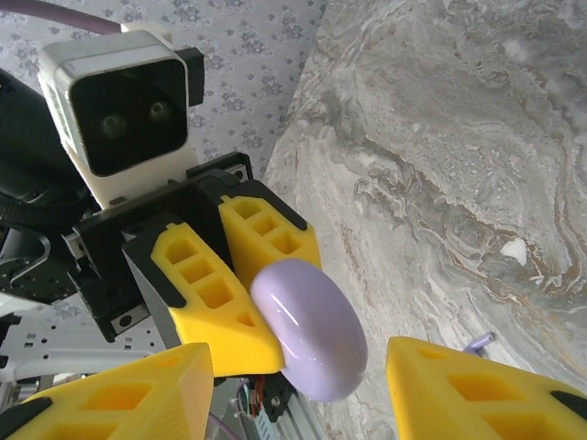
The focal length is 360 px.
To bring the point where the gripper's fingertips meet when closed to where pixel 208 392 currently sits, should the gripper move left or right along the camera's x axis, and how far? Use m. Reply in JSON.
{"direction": "left", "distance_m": 0.023}

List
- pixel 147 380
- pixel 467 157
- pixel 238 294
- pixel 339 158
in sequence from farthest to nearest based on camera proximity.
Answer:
pixel 339 158 > pixel 467 157 > pixel 238 294 > pixel 147 380

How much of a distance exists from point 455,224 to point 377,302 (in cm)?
12.2

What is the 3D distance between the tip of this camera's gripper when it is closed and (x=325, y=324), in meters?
0.013

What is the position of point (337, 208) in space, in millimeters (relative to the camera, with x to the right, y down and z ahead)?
(59, -15, 494)

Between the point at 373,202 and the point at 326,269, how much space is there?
0.383ft

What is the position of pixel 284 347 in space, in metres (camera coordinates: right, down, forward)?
(-0.003, 0.038, 0.106)

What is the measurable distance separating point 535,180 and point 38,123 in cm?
33.7

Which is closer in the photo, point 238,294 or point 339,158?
point 238,294

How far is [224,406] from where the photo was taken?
0.676m

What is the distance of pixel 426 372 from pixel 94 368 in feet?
1.582

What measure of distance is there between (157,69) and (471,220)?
28.3 centimetres

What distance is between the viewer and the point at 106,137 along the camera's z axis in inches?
5.41

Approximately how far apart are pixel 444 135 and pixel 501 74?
0.071m

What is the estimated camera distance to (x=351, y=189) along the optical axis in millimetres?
476

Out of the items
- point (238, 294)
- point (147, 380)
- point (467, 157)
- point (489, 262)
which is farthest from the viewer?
point (467, 157)

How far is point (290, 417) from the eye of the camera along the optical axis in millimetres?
487

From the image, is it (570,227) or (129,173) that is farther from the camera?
(570,227)

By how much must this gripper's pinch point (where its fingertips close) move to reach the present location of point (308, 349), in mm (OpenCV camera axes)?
(3, 1, 7)

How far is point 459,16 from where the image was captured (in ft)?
1.235

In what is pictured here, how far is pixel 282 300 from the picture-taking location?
10.7 centimetres

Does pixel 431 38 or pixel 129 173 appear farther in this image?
pixel 431 38

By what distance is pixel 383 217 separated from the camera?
0.412 metres

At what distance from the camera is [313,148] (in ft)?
1.929

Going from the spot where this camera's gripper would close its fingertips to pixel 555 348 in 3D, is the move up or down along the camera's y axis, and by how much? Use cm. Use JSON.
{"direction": "down", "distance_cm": 5.3}

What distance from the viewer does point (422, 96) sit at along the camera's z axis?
40.0 cm

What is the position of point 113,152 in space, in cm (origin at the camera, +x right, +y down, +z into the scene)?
(-7.3, -2.7, 14.4)
